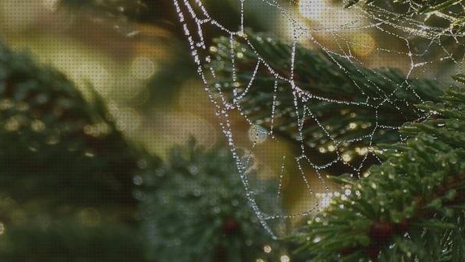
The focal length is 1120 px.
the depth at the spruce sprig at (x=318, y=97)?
37.1 centimetres.

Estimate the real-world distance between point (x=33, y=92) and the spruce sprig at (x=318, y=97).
14.7 centimetres.

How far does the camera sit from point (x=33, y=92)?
46.3 centimetres.

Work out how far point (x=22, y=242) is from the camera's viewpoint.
51.7 centimetres.

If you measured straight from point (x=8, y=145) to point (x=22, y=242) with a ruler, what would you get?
7.5 centimetres.

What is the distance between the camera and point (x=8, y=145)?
46.0 centimetres.

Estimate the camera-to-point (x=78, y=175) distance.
47.8 centimetres.

